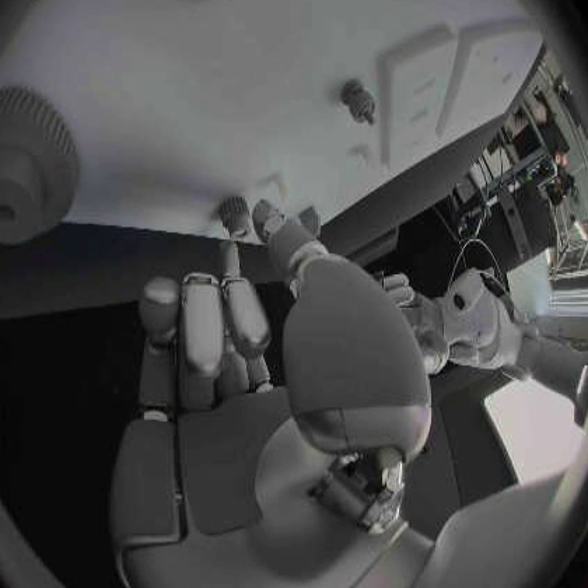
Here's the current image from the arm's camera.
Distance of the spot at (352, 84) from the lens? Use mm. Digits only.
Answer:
73
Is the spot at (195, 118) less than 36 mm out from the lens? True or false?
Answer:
False
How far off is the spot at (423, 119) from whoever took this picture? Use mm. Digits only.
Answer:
106
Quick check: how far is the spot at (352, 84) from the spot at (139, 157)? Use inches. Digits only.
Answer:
4.3
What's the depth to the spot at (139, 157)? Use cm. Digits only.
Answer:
5.6
